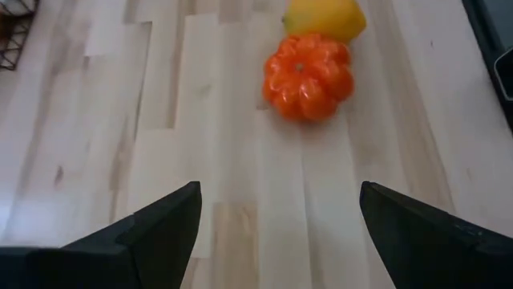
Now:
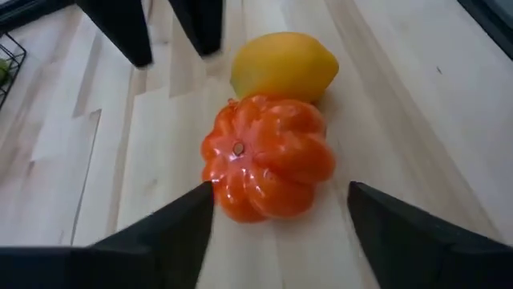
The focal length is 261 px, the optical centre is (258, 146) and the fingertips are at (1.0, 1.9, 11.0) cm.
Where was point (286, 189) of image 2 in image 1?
[323, 98]
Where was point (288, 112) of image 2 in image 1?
[333, 48]
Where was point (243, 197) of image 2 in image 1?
[294, 99]
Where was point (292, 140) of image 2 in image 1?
[334, 66]
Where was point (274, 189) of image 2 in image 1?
[317, 96]
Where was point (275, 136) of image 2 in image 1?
[323, 62]
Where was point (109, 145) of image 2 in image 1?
[163, 54]
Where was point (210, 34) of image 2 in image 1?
out of view
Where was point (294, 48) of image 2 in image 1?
[341, 2]
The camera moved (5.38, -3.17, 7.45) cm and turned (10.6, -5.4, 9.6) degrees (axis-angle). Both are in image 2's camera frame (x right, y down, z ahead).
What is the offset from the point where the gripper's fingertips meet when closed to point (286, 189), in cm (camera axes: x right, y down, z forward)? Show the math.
Same point in image 1: (323, 98)
Lens distortion: small
Without the rotation = (323, 98) rotated by (-10.6, 5.4, -9.6) degrees = (343, 134)
Disparity in x = 343 - 286 = 57 px
Pixels from centre = 343 - 258 = 85 px
Depth = (focal length * move right - pixels from centre * move ahead) / disparity = (261 * 5.38 - 85 * 7.45) / 57 = (1404.18 - 633.25) / 57 = 770.93 / 57 = 13.5 cm
Right of the camera = (x - centre x) * depth / focal length = (286 - 258) * 13.5 / 261 = 1.4 cm
Down from the camera = (y - centre y) * depth / focal length = (189 - 146) * 13.5 / 261 = 2.2 cm
From the fingertips = (right, down, depth) - fingertips = (1.4, 2.2, 13.5) - (1.0, 1.9, 11.0) = (0.4, 0.3, 2.5) cm
Is that point where the fingertips would close? no
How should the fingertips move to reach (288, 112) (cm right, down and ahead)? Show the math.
Same point in image 1: (333, 48)
Lens distortion: small
Without the rotation = (333, 48) rotated by (-10.6, 5.4, -9.6) degrees = (342, 85)
Disparity in x = 342 - 288 = 54 px
Pixels from centre = 342 - 258 = 84 px
Depth = (focal length * move right - pixels from centre * move ahead) / disparity = (261 * 5.38 - 84 * 7.45) / 54 = (1404.18 - 625.8) / 54 = 778.38 / 54 = 14.4 cm
Right of the camera = (x - centre x) * depth / focal length = (288 - 258) * 14.4 / 261 = 1.7 cm
Down from the camera = (y - centre y) * depth / focal length = (112 - 146) * 14.4 / 261 = -1.9 cm
From the fingertips = (right, down, depth) - fingertips = (1.7, -1.9, 14.4) - (1.0, 1.9, 11.0) = (0.7, -3.8, 3.4) cm
Is that point where the fingertips would close? no
